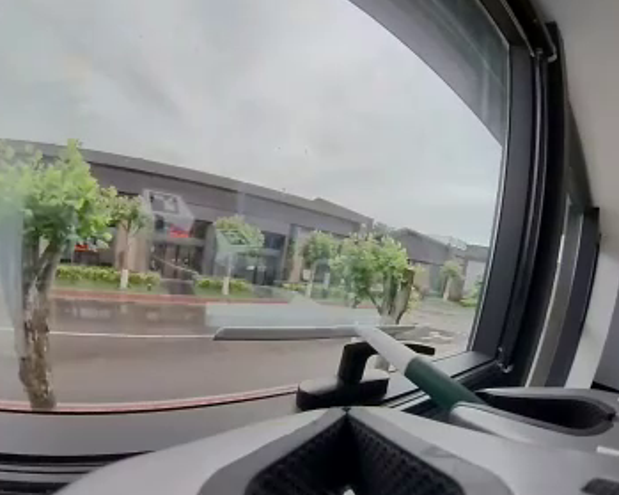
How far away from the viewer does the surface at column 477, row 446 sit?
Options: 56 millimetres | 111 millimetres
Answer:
56 millimetres
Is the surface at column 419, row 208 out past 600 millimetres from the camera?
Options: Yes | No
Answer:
No
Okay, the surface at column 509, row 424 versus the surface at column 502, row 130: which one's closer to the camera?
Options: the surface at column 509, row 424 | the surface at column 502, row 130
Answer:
the surface at column 509, row 424
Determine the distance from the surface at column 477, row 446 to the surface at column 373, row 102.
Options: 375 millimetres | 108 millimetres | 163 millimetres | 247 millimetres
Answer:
375 millimetres
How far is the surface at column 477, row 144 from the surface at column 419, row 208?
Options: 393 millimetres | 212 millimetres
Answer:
212 millimetres
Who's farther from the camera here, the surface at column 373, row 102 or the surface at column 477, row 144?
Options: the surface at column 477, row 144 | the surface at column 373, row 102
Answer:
the surface at column 477, row 144
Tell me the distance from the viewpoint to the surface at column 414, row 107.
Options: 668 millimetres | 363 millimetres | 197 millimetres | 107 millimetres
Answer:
363 millimetres
